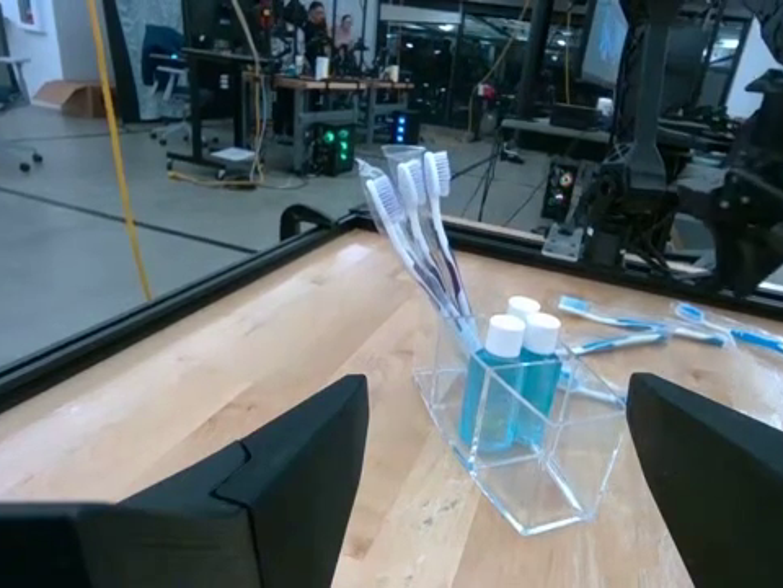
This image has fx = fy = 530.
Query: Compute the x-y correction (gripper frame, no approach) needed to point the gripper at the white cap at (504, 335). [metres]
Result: 0.026 meters right; 0.081 meters down
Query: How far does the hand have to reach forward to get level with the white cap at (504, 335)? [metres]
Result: Approx. 0.212 meters
